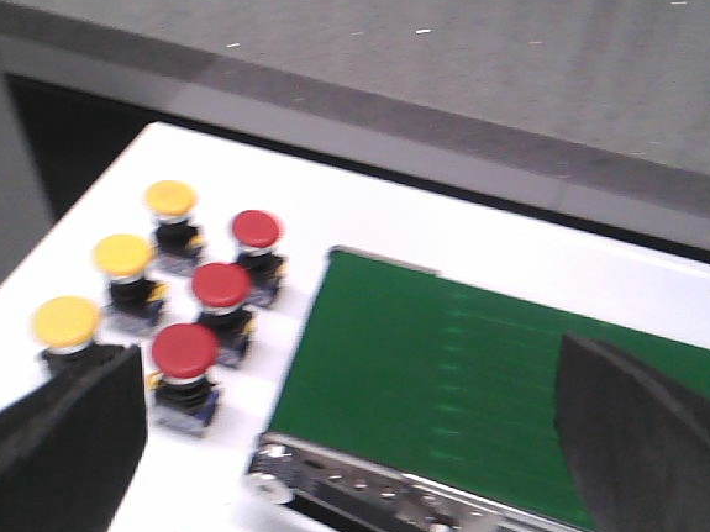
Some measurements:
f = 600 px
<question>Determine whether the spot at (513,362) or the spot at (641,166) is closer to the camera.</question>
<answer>That's the spot at (513,362).</answer>
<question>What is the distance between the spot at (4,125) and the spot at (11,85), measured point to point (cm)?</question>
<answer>Around 7.4 cm, point to point.</answer>
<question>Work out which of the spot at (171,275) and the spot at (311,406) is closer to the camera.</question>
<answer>The spot at (311,406) is closest.</answer>
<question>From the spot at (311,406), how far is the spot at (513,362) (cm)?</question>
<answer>Looks like 13.1 cm.</answer>
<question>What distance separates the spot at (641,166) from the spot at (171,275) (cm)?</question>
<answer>Looks like 40.5 cm.</answer>
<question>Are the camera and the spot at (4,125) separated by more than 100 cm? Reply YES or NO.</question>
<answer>NO.</answer>
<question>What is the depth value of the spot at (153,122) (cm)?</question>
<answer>That's 64.7 cm.</answer>
